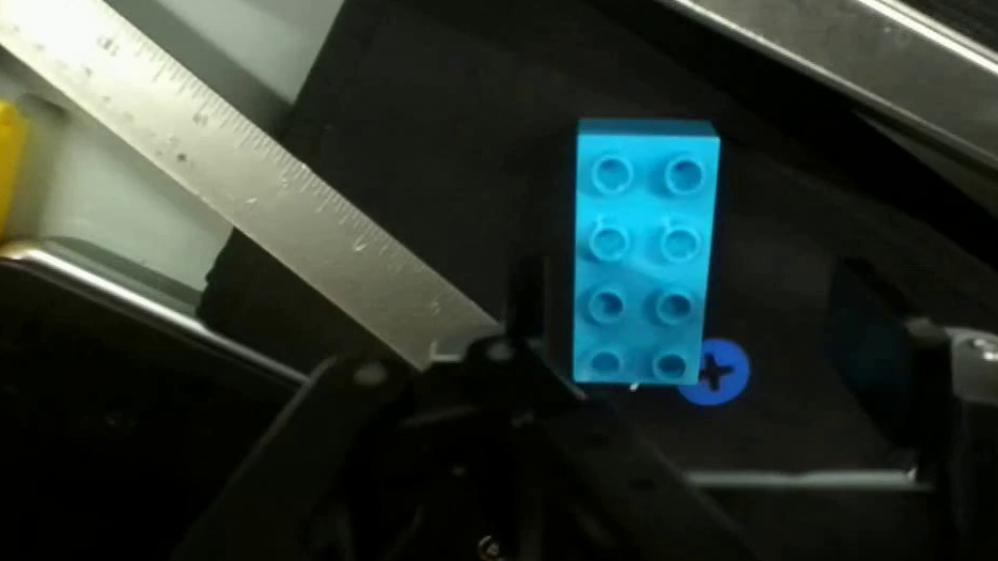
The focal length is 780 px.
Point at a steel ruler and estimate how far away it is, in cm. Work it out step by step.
Position in the image: (187, 138)
Edges: (159, 169), (219, 95)
Span in pixels = sqrt((219 - 159)^2 + (169 - 95)^2) = 95 px
Physical span ≈ 2.5 cm
Distance = focal length * physical span / span in pixels = 780 * 2.5 / 95 = 20.5 cm
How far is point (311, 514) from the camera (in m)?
0.09
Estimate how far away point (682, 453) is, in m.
0.23
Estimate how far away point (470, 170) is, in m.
0.21
